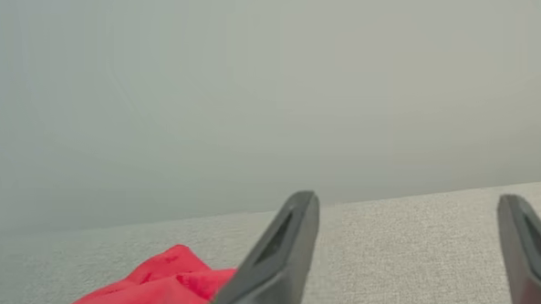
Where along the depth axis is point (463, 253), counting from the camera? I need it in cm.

32.0 centimetres

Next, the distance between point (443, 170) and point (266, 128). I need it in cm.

25.9 centimetres

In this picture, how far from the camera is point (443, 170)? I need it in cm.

60.6 centimetres

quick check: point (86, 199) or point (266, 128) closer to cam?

Point (266, 128)

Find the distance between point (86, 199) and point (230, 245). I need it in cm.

46.2 centimetres

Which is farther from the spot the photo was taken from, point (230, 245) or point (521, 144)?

Point (521, 144)

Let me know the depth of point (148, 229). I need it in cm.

48.6 centimetres

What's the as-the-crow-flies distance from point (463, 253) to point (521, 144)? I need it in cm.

31.9 centimetres

